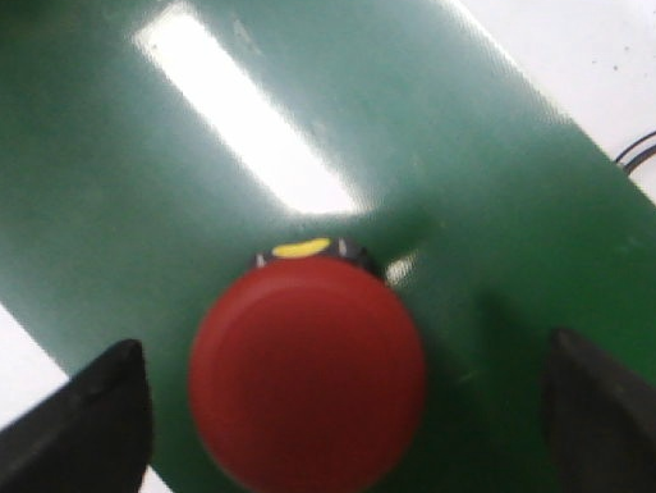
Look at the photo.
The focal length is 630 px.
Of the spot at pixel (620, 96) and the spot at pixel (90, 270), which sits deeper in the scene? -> The spot at pixel (620, 96)
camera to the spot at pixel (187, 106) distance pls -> 17.4 cm
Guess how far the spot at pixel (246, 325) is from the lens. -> 12.0 cm
